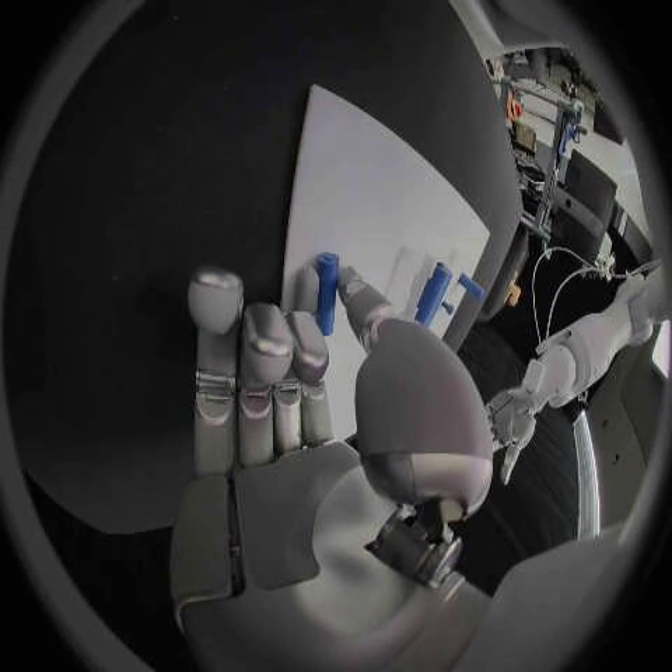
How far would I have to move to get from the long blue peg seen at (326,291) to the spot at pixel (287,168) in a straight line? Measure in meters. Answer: 0.065
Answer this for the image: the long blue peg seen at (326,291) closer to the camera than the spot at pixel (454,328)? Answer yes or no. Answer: Yes.
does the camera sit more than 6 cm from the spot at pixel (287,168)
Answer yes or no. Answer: Yes.
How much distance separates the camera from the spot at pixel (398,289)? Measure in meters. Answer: 0.189
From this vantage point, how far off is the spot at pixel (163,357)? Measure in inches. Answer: 3.8
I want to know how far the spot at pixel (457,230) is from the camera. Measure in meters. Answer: 0.194
